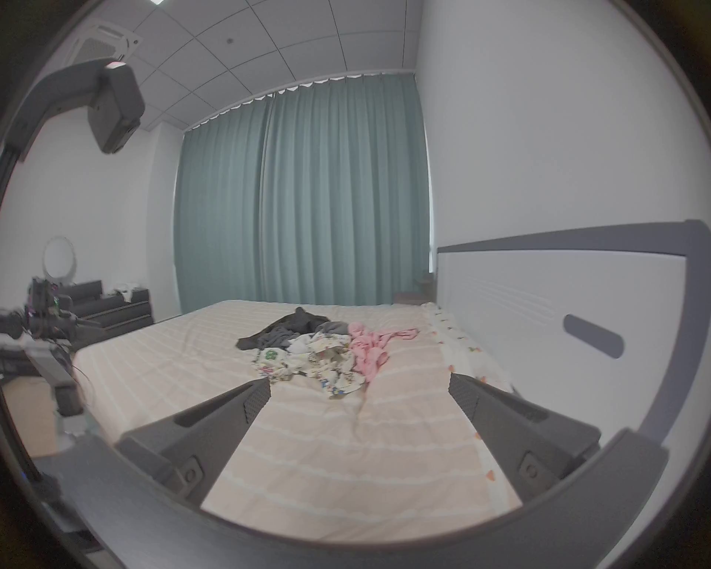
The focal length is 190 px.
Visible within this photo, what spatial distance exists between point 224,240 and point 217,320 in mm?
1272

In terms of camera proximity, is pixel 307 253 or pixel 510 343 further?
pixel 307 253

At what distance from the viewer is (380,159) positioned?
63.77 inches

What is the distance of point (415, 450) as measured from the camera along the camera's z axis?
30.8cm

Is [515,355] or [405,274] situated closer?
[515,355]

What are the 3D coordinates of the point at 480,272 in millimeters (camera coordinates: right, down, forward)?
(509, -49, 696)

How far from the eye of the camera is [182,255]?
2.102 metres

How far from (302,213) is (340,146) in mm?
777

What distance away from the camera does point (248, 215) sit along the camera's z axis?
184.6 cm

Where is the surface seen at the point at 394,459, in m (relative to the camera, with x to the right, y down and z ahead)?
(0.078, 0.345, 0.294)

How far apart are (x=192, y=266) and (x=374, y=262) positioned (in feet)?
7.859

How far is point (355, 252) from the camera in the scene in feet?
5.797

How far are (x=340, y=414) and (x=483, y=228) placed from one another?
0.839m

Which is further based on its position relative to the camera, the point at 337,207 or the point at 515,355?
the point at 337,207

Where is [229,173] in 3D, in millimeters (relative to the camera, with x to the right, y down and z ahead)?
(-1485, -1315, 1817)

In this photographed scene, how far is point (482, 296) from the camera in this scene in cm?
66.5

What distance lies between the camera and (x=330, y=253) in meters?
1.794

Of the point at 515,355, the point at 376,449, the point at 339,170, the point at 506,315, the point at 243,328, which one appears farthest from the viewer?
the point at 339,170

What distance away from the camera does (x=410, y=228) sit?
1.704m

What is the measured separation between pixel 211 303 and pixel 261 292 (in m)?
0.877

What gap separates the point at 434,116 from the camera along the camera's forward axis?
1.137m

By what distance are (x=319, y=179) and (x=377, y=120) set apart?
0.857m

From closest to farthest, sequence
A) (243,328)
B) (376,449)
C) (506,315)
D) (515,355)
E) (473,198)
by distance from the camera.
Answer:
(376,449) → (515,355) → (506,315) → (473,198) → (243,328)
